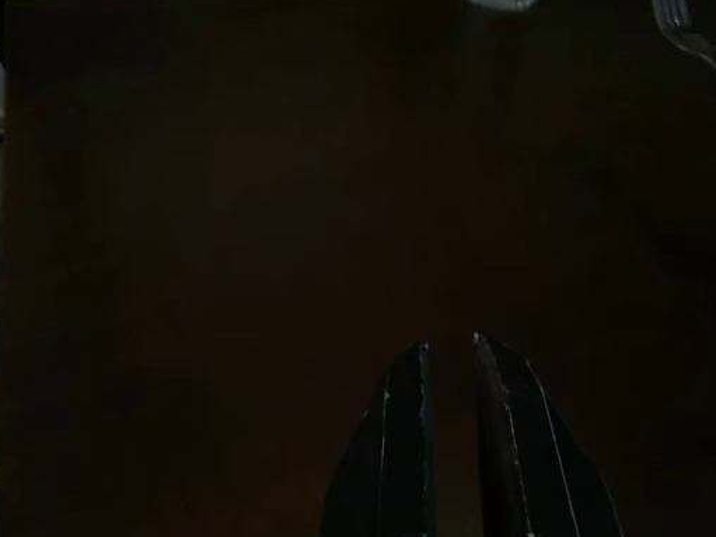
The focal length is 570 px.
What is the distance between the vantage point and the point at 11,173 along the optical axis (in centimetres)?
38.1

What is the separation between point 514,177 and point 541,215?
0.115 feet

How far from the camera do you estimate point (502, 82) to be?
1.439ft

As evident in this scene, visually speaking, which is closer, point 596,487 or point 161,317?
point 596,487

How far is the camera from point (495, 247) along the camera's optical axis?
0.33 metres

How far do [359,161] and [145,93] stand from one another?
17.0cm

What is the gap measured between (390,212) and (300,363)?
11.6 cm

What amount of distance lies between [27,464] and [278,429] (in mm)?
113

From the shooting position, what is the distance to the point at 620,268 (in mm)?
318

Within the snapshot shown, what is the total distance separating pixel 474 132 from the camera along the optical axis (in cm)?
39.7

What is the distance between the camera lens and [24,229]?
13.87 inches

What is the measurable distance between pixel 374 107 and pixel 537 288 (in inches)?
7.28

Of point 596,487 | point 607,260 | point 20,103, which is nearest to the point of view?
point 596,487

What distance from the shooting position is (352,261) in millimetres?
332

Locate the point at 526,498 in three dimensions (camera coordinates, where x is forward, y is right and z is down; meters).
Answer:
(0.067, 0.020, 0.028)

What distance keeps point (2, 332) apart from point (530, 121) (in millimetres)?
351

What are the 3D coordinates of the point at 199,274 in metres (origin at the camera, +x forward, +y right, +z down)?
(0.328, -0.088, 0.003)

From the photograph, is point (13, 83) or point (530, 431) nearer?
point (530, 431)

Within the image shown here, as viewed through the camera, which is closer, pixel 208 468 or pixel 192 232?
pixel 208 468

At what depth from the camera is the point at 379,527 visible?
0.225 ft

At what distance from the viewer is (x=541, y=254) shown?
0.33 m

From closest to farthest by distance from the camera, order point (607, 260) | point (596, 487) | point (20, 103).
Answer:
point (596, 487), point (607, 260), point (20, 103)

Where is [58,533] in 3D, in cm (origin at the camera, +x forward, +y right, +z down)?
(24.6, -12.5, 11.1)
